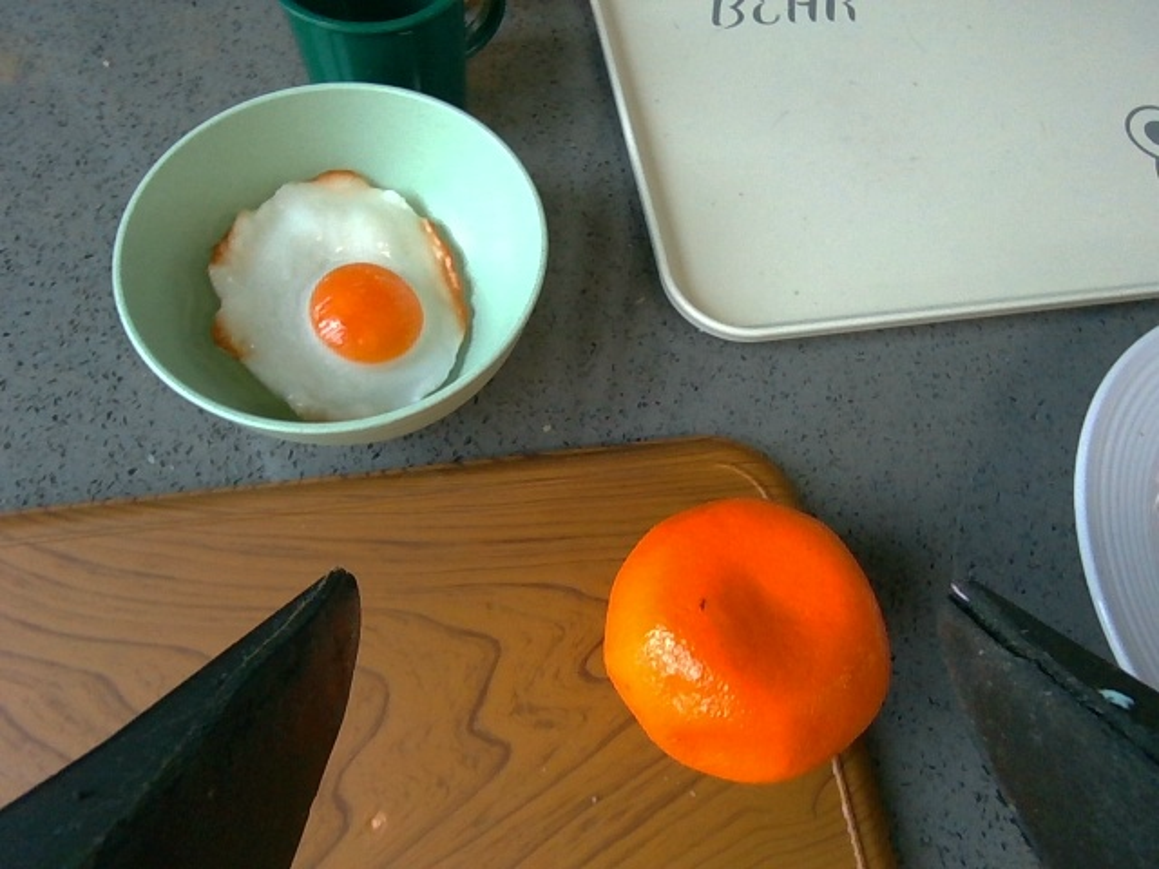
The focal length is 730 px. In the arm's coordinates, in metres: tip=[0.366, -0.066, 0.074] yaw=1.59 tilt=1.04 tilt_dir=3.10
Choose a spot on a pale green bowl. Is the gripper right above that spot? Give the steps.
Pale green bowl: pixel (488, 200)
Going straight down, the gripper lands at: (551, 731)
Offset right in the picture ≈ -0.033 m
Offset up in the picture ≈ 0.170 m
Picture right, in the arm's axes = (cos(yaw), sin(yaw)) = (cos(1.59), sin(1.59)) = (-0.019, 1.000)
Picture up, in the arm's axes = (-sin(yaw), cos(yaw)) = (-1.000, -0.019)
Move = offset right · picture right + offset up · picture up = -0.033 · (-0.019, 1.000) + 0.170 · (-1.000, -0.019) = (-0.169, -0.036) m
Goal = tip + move = (0.366, -0.066) + (-0.169, -0.036) = (0.197, -0.102) m
Length of the move = √((-0.169)² + (-0.036)²) = 0.173 m
Lined up (within 0.02 m)? 0.173 ≥ 0.02, so no
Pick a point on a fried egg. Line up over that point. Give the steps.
Fried egg: pixel (346, 299)
Going straight down, the gripper lands at: (551, 731)
Offset right in the picture ≈ -0.077 m
Offset up in the picture ≈ 0.129 m
Picture right, in the arm's axes = (cos(yaw), sin(yaw)) = (cos(1.59), sin(1.59)) = (-0.019, 1.000)
Picture up, in the arm's axes = (-sin(yaw), cos(yaw)) = (-1.000, -0.019)
Move = offset right · picture right + offset up · picture up = -0.077 · (-0.019, 1.000) + 0.129 · (-1.000, -0.019) = (-0.128, -0.079) m
Goal = tip + move = (0.366, -0.066) + (-0.128, -0.079) = (0.238, -0.145) m
Length of the move = √((-0.128)² + (-0.079)²) = 0.150 m
Lined up already (within 0.02 m)? 0.150 ≥ 0.02, so no
